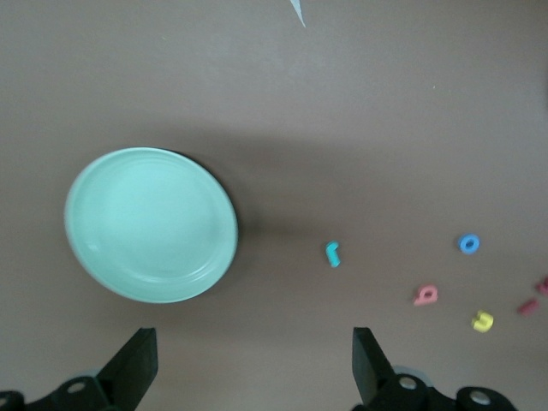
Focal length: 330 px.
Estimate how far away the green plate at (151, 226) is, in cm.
38.8
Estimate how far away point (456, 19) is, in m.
0.351
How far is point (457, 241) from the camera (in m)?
0.434
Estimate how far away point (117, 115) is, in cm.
37.5
